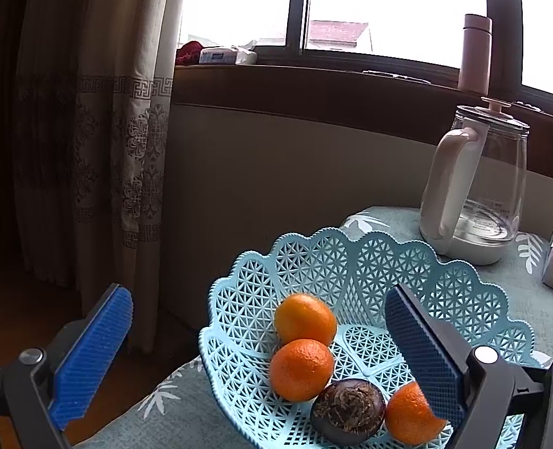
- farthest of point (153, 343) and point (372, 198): point (153, 343)
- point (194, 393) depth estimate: 18 cm
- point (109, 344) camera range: 9 cm
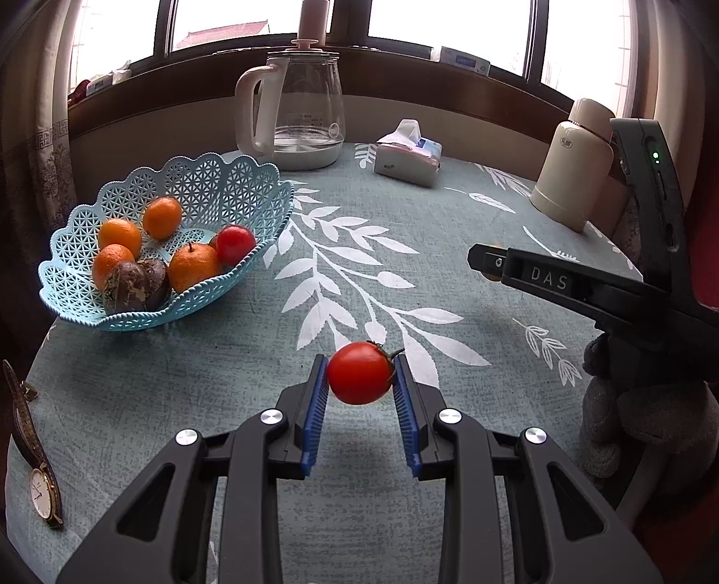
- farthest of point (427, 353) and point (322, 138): point (322, 138)
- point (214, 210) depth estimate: 24 cm
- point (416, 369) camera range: 17 cm
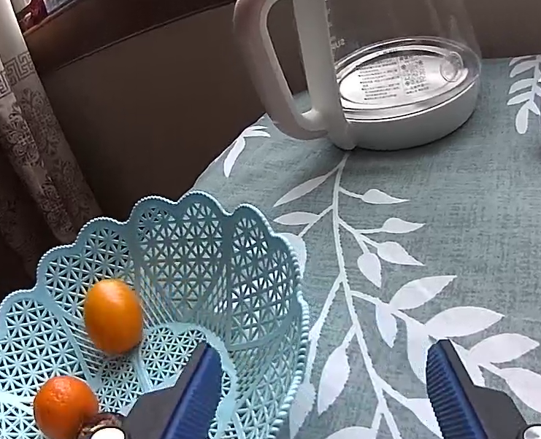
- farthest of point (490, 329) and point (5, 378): point (5, 378)
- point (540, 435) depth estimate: 7 cm
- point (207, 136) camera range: 77 cm
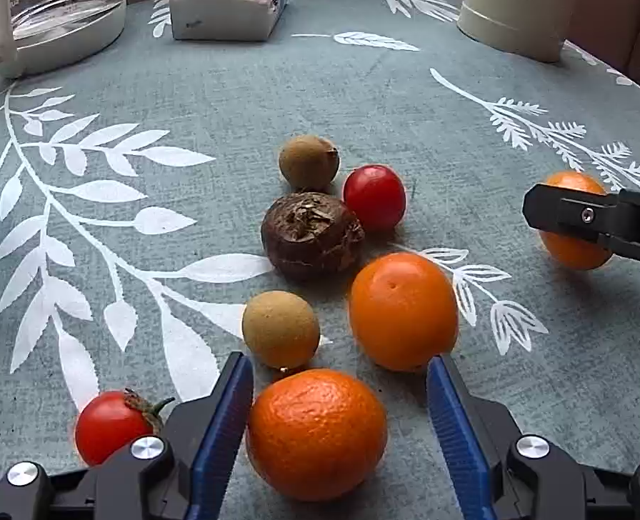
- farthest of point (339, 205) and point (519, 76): point (519, 76)
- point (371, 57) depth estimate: 32 cm
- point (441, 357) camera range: 11 cm
